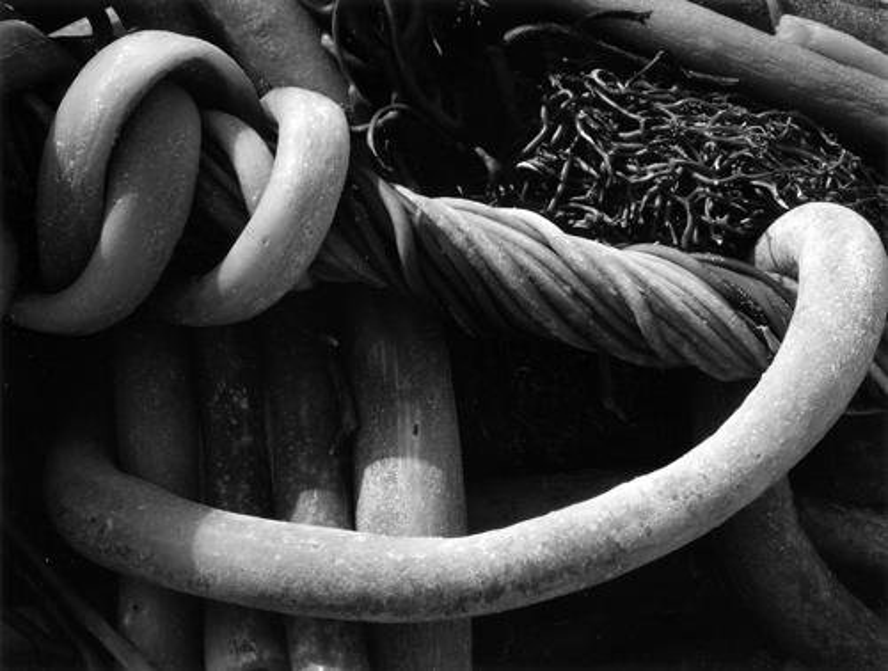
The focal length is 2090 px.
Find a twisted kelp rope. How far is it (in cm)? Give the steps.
Pixel: (551, 283)
Edges: (334, 226), (778, 336)
Size in pixels = sqrt((778 - 334)^2 + (336 - 226)^2) = 457 px
True size ≈ 24.0 cm
Distance = focal length * true size / size in pixels = 2090 * 24.0 / 457 = 109.8 cm
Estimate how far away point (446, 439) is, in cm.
112.3
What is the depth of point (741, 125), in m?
1.19
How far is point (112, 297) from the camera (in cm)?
105.4
